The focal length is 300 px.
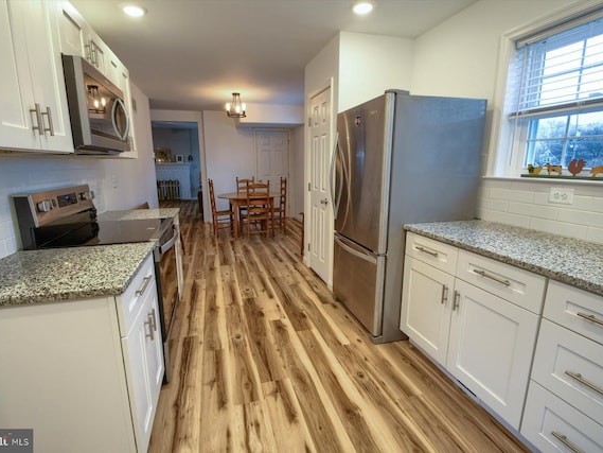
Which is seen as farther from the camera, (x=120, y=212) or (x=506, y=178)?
(x=120, y=212)

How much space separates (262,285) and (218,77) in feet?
8.84

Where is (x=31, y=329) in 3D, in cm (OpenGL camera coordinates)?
(-90, -34, -98)

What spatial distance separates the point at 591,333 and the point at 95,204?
120 inches

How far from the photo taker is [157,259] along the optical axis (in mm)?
1568

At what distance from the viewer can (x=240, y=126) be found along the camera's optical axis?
20.5 feet

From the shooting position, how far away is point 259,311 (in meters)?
2.58

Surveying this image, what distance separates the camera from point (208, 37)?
256 cm

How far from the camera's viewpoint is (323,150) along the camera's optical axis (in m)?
2.95

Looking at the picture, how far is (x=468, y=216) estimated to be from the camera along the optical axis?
208cm

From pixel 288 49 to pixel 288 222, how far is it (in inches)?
153

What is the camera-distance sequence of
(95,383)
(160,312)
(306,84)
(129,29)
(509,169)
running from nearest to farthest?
1. (95,383)
2. (160,312)
3. (509,169)
4. (129,29)
5. (306,84)

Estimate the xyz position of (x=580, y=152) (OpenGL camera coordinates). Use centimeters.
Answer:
(153, 41, -165)

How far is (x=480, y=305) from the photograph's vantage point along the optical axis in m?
1.46

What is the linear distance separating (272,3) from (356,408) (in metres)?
2.54

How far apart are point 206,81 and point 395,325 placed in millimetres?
3718

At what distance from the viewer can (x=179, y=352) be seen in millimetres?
2004

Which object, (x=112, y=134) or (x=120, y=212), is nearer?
(x=112, y=134)

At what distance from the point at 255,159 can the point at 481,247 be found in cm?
569

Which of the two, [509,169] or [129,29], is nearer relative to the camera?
[509,169]

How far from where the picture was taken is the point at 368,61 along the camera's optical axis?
8.39 feet

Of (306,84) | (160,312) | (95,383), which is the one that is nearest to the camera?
(95,383)

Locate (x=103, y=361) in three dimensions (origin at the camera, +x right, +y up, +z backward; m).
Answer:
(-0.70, -0.48, -1.05)
